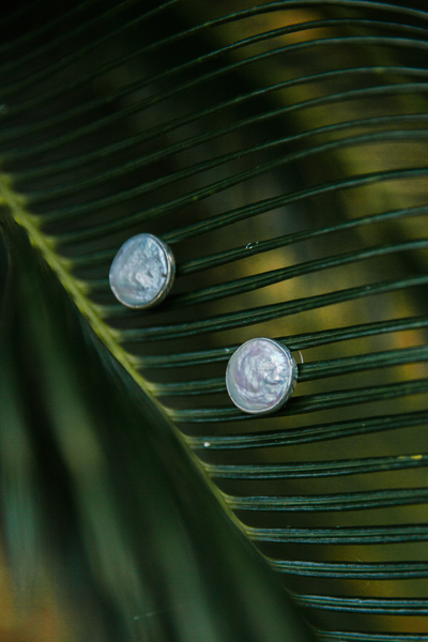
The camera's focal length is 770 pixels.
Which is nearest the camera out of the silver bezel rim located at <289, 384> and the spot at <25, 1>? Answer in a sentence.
Of the silver bezel rim located at <289, 384> and the spot at <25, 1>, the shallower in depth is the silver bezel rim located at <289, 384>.

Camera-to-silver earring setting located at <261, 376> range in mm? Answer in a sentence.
In camera coordinates, the silver earring setting located at <261, 376> has a depth of 127 mm.

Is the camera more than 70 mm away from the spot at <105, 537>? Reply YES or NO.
YES

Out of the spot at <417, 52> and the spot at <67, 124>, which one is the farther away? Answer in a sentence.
Depth comparison of the spot at <417, 52> and the spot at <67, 124>: the farther is the spot at <67, 124>.

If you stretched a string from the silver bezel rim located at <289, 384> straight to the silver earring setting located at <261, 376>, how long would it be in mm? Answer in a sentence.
From the silver bezel rim located at <289, 384> to the silver earring setting located at <261, 376> it is 5 mm.

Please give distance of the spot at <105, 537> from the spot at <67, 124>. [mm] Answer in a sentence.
The actual distance between the spot at <105, 537> and the spot at <67, 124> is close to 95 mm.

